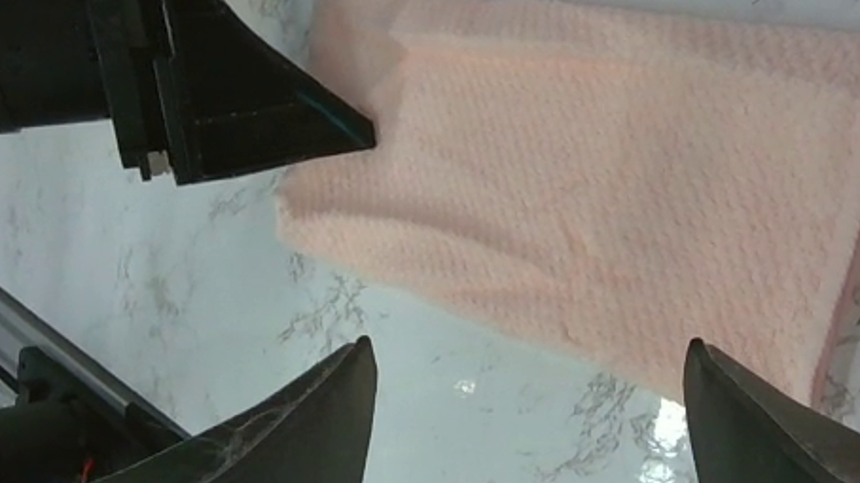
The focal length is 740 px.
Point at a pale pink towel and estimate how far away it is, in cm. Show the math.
Location: (612, 184)
Endpoints: (570, 350), (610, 9)
Apparent size = √((610 − 570)² + (350 − 9)²) = 343 px
True size ≈ 12.5 cm
Distance = focal length × true size ÷ apparent size = 740 × 12.5 ÷ 343 = 27.0 cm
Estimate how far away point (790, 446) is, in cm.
9.1
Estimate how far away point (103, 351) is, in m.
0.525
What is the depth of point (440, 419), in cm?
34.3
